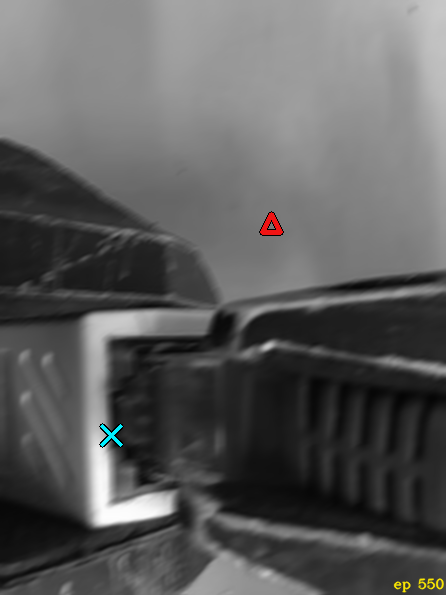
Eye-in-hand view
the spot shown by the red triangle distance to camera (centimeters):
12
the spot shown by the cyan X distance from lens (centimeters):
7
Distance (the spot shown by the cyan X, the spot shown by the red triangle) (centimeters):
6
